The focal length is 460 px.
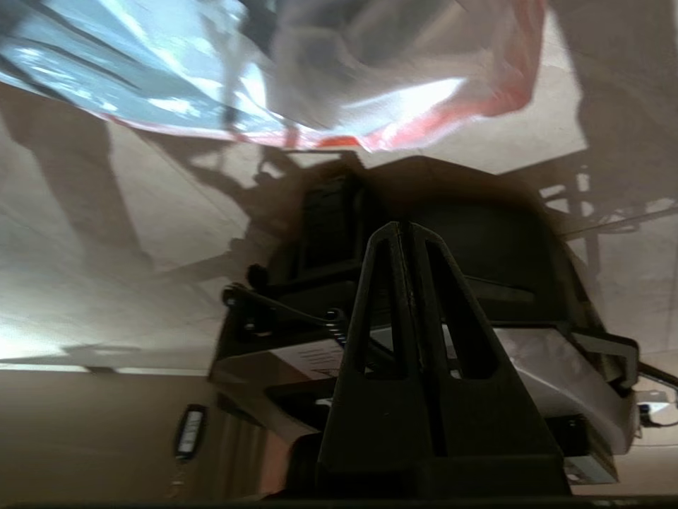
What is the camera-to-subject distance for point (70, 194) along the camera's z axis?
688 millimetres

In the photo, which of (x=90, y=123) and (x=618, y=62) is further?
(x=90, y=123)

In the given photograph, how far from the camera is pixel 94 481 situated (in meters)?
1.166

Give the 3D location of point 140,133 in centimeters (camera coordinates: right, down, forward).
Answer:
(-24.2, -14.9, 57.5)

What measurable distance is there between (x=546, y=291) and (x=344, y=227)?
24.1cm

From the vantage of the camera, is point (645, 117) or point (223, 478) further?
point (223, 478)

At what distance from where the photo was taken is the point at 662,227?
2.141ft

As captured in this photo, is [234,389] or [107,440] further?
[107,440]

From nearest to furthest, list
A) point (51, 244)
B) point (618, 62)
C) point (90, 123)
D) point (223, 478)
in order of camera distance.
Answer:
point (618, 62) < point (90, 123) < point (51, 244) < point (223, 478)

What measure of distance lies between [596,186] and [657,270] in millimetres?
269

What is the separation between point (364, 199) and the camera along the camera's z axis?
1.877 feet

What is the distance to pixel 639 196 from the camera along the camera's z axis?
0.605 m

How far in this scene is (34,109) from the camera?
0.562 m

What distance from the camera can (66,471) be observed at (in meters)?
1.180

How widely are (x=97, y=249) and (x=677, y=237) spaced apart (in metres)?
0.949

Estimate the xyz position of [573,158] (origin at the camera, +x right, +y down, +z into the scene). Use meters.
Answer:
(0.299, -0.122, 0.558)

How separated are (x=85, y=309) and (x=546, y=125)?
3.125 ft

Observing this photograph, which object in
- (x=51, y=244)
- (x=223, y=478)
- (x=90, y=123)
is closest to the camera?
(x=90, y=123)

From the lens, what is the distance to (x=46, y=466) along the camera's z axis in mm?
1188

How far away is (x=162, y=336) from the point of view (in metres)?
1.073

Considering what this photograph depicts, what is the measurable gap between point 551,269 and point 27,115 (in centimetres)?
65.7

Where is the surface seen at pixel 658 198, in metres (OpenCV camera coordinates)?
(0.449, -0.079, 0.606)

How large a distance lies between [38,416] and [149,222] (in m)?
0.881
